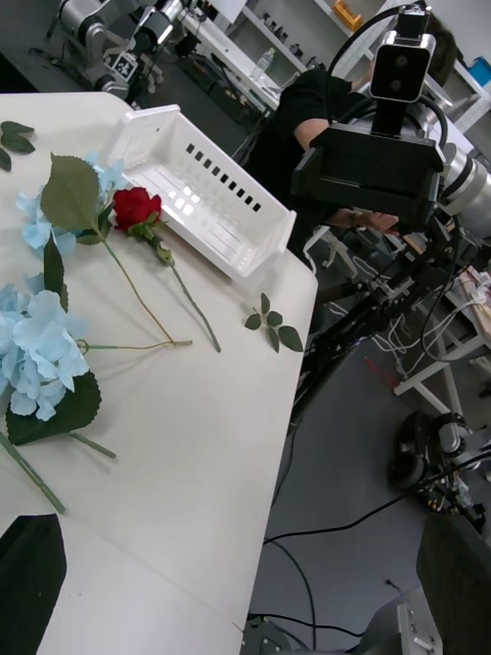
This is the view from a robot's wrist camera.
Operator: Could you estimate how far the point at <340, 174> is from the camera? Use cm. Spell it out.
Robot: thirty-six centimetres
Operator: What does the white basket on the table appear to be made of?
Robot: The white basket appears to be made of plastic.
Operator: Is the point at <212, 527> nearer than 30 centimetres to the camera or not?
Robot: no
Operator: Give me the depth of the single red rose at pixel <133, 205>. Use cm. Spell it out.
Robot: sixty-four centimetres
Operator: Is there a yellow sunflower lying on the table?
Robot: No, there is not.
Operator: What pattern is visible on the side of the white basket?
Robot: The side of the basket has rows of dark-looking rectangular openings.
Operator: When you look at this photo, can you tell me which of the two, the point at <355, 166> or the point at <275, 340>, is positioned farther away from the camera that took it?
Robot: the point at <275, 340>
